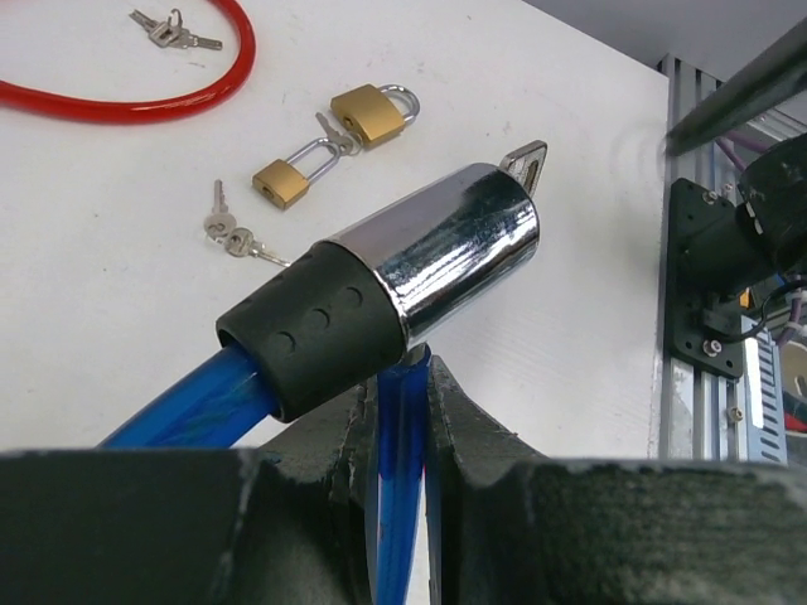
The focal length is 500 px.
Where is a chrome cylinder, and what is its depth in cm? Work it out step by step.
Position in the image: (447, 242)
Opposite edges: (413, 194), (482, 292)
Apparent size = √((482 − 413)² + (292 − 194)²) = 120 px
Real size ≈ 2.3 cm
Depth = focal length × real size ÷ apparent size = 500 × 2.3 ÷ 120 = 9.6 cm
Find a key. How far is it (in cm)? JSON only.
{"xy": [220, 223], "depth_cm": 32.2}
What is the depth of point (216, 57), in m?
0.380
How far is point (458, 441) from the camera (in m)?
0.083
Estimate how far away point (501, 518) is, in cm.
4.2
